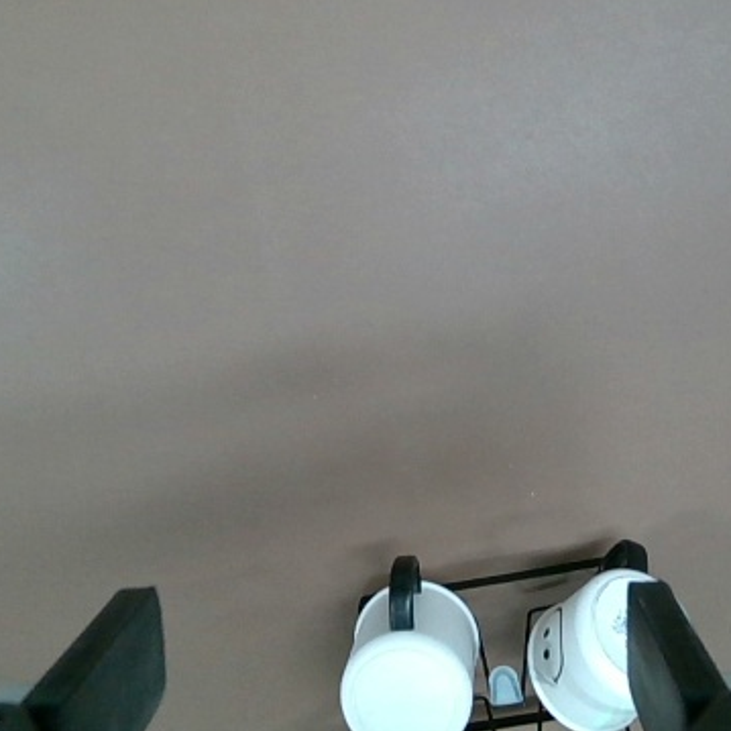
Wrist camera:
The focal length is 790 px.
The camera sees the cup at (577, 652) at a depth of 52 cm.
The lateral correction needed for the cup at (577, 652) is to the right.
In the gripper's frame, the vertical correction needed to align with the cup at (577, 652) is 21 cm down.
